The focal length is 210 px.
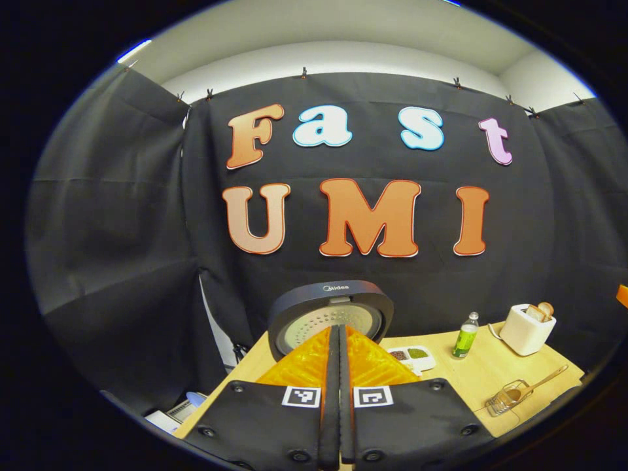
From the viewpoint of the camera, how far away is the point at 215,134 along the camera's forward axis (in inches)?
33.16

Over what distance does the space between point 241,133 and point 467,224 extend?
1.06m

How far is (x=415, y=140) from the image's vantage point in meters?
0.67

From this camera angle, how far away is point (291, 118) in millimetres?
760

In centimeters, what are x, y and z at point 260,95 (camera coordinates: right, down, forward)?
(-28.4, -77.0, 77.9)

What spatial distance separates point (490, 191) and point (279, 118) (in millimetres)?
977

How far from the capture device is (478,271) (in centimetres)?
65.9

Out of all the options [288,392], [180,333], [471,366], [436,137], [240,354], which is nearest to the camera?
[288,392]

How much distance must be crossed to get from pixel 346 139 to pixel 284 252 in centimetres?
56.5

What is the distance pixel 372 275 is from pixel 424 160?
54.3cm

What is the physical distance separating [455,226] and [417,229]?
0.17 meters

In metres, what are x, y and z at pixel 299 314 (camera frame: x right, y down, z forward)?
(-0.022, 0.128, 0.281)

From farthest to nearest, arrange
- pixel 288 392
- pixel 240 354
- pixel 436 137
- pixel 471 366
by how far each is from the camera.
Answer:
pixel 240 354 > pixel 436 137 > pixel 471 366 > pixel 288 392

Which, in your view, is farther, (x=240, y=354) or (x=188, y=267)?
(x=240, y=354)

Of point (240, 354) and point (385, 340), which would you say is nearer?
point (385, 340)

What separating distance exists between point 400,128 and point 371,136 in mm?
129

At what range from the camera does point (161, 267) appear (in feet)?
2.28

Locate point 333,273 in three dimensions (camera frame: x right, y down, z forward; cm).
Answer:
(7.4, 16.6, 78.0)

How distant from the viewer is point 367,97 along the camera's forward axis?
688 mm

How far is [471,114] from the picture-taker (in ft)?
1.98

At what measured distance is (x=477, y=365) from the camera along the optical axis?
0.40 m

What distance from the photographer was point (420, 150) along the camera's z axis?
0.67 m

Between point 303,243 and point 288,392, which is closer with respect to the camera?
point 288,392
